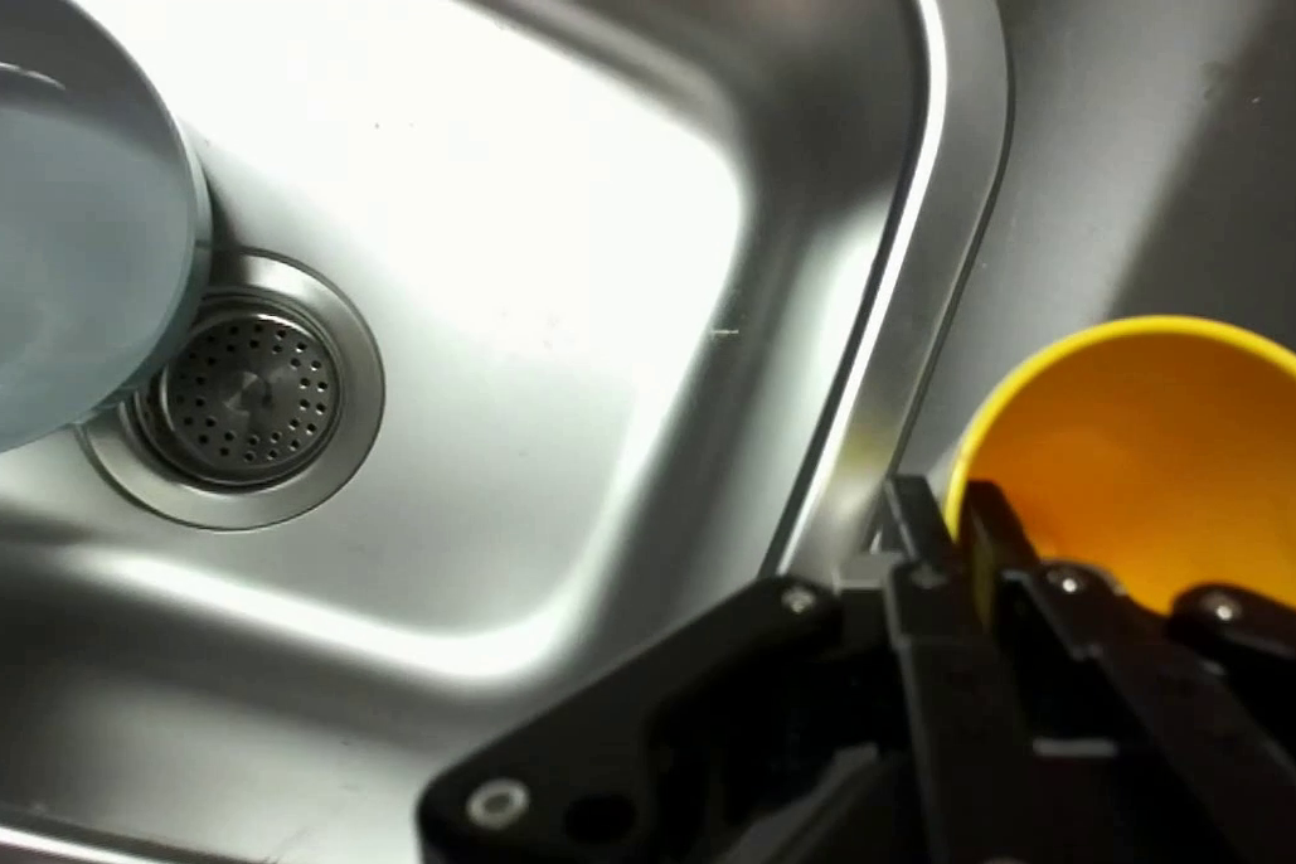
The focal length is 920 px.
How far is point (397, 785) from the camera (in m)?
0.380
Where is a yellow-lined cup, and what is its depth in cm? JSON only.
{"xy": [1189, 467], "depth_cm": 19.1}
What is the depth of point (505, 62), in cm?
40.0
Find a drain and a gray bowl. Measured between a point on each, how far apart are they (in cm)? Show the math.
Drain: at (238, 407), depth ≈ 38.7 cm
Gray bowl: at (76, 190), depth ≈ 36.5 cm
Offset in the image plane ≈ 9.9 cm
Depth offset = 38.7 - 36.5 = 2.2 cm
Straight-line distance = √(offset in the image plane² + depth offset²) = √(9.9² + 2.2²) = 10.1 cm
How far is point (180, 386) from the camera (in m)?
0.382
